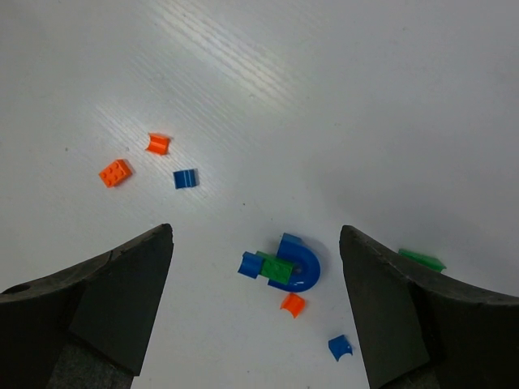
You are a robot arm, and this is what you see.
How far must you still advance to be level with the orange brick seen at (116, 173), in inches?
4.5 inches in the pointing direction.
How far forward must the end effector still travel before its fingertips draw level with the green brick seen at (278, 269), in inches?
The green brick seen at (278, 269): 1.3 inches.
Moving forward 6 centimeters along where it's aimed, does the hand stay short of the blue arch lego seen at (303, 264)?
no
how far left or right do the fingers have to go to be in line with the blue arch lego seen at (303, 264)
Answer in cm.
Maybe 3.6 centimeters to the right.
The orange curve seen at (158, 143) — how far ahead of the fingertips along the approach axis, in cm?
12.9 centimeters or so.
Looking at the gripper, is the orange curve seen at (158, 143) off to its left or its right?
Left, that's it.
